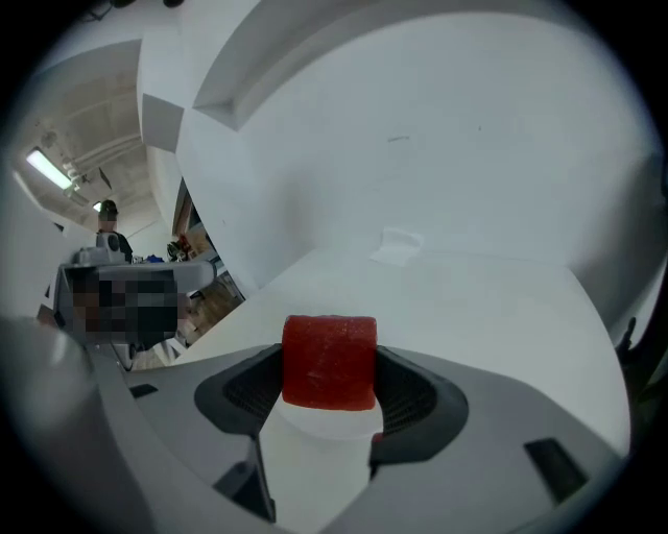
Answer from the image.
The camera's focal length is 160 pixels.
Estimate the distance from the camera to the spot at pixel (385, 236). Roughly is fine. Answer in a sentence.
The spot at pixel (385, 236) is at a depth of 42 centimetres.
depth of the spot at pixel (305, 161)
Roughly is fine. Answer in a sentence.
The depth at the spot at pixel (305, 161) is 42 centimetres.
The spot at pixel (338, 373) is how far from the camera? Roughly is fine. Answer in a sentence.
In this image, the depth of the spot at pixel (338, 373) is roughly 8 centimetres.
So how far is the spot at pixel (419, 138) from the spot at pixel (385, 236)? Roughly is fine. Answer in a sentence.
Going straight from the spot at pixel (419, 138) to the spot at pixel (385, 236) covers 25 centimetres.
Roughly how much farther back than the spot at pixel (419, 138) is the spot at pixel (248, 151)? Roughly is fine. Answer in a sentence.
The additional distance from the camera to the spot at pixel (248, 151), beyond the spot at pixel (419, 138), is 25 centimetres.
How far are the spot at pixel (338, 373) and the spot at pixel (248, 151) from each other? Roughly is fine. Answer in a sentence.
The spot at pixel (248, 151) lies at a distance from the spot at pixel (338, 373) of about 76 centimetres.
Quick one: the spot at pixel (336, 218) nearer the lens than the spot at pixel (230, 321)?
no
